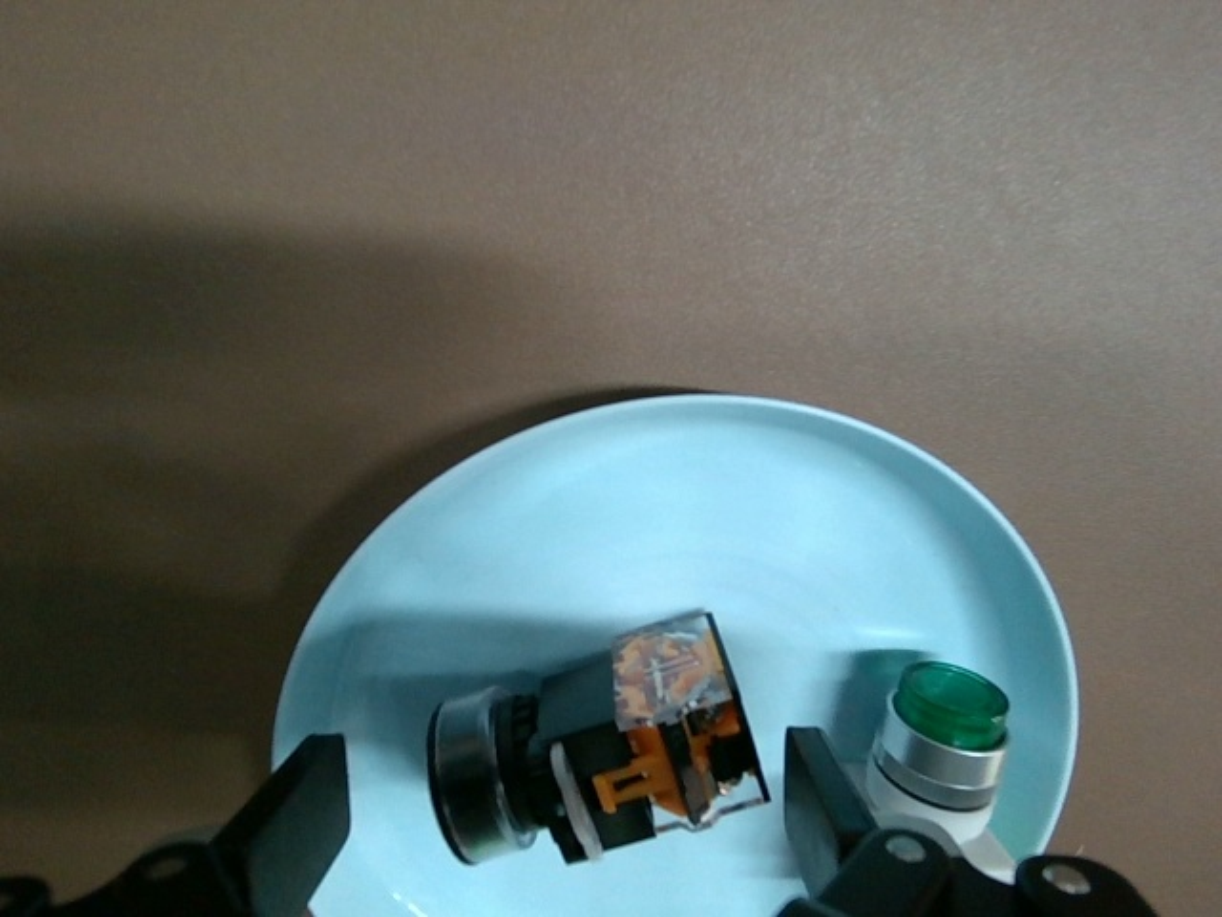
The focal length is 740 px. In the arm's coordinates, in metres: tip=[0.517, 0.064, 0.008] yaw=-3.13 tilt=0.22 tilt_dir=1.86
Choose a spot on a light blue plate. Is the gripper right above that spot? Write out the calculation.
Light blue plate: at (846, 558)
Where the gripper would land: (570, 746)
Gap right in the picture ≈ 0.065 m
Gap up in the picture ≈ 0.035 m
Picture right, in the arm's axes = (cos(yaw), sin(yaw)) = (cos(-3.13), sin(-3.13)) = (-1.000, -0.012)
Picture up, in the arm's axes = (-sin(yaw), cos(yaw)) = (0.012, -1.000)
Move = gap right × picture right + gap up × picture up = 0.065 × (-1.000, -0.012) + 0.035 × (0.012, -1.000) = (-0.065, -0.036) m
Goal = tip + move = (0.517, 0.064) + (-0.065, -0.036) = (0.452, 0.028) m
Length of the move = √((-0.065)² + (-0.036)²) = 0.074 m
Lined up (within 0.02 m)? 0.074 ≥ 0.02, so no
